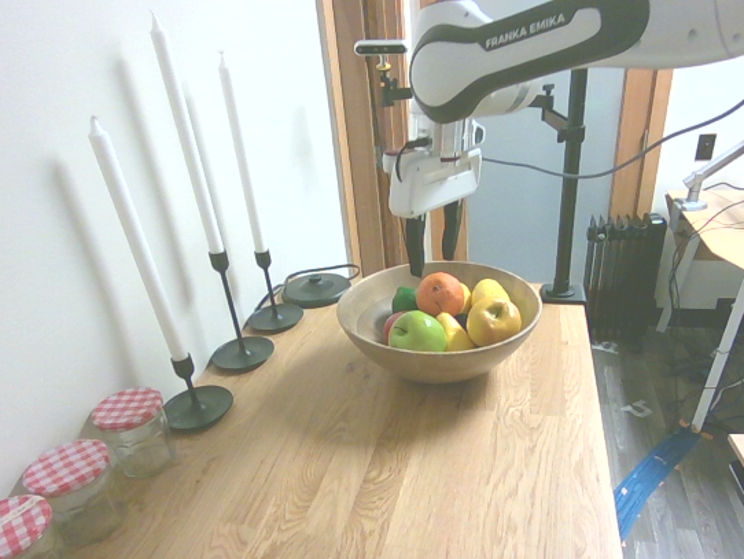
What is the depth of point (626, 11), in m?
0.462
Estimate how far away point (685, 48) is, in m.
0.479
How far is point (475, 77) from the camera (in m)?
0.553
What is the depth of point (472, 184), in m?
0.834
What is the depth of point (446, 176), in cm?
76.1
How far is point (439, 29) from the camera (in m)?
0.565
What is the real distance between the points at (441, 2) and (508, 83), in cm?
18.9
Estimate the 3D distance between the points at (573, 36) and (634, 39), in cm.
5.3
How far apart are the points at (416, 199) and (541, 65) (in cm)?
24.2
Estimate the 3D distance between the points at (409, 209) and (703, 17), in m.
0.366
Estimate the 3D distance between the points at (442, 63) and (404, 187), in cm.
16.9
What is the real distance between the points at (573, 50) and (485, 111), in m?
0.138
